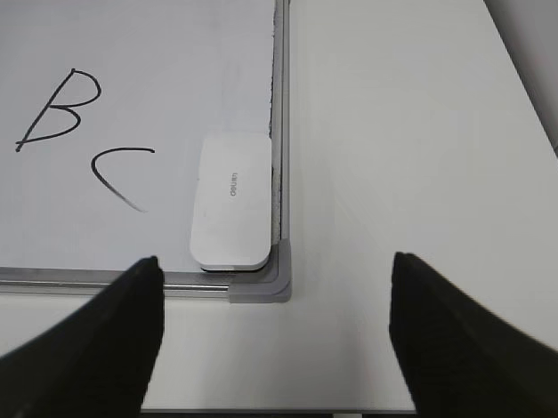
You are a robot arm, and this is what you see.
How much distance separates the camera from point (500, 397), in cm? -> It's roughly 6.8 cm from the lens.
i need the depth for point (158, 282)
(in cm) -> Somewhere near 11.6 cm.
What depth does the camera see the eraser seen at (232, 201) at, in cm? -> Depth: 35.2 cm.
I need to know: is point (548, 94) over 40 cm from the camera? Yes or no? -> Yes.
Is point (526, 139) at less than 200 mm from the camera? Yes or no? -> No.
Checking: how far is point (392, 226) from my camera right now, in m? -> Looks like 0.368 m.
